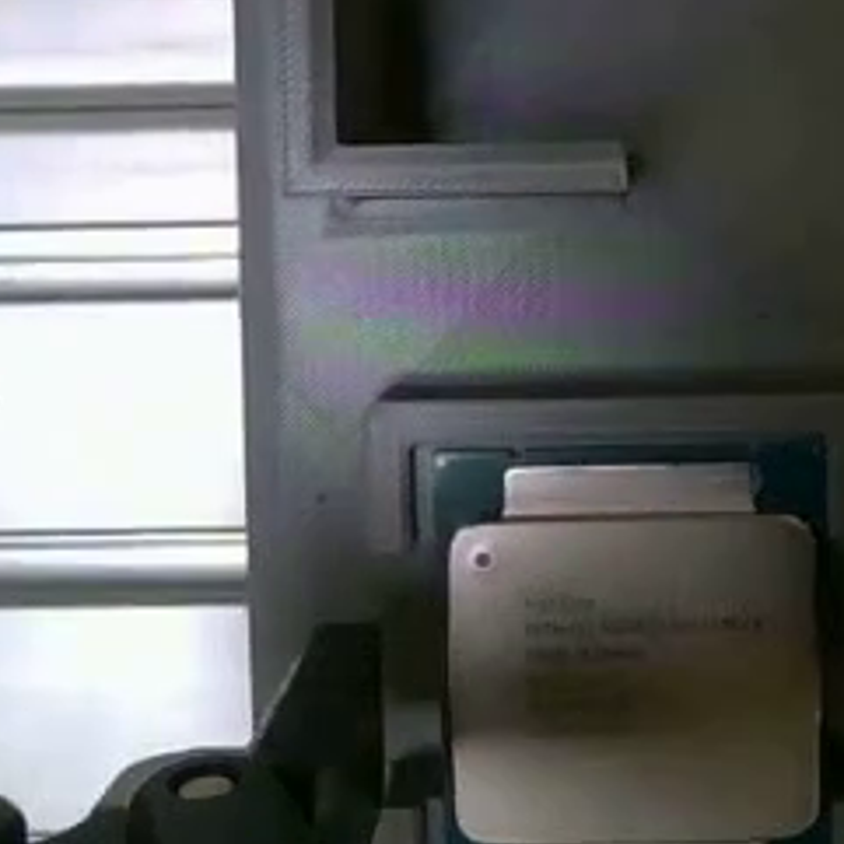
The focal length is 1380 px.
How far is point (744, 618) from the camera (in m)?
0.153
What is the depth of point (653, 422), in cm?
15.8
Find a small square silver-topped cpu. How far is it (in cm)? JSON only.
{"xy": [632, 653], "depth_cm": 15.4}
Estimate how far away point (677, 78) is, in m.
0.168
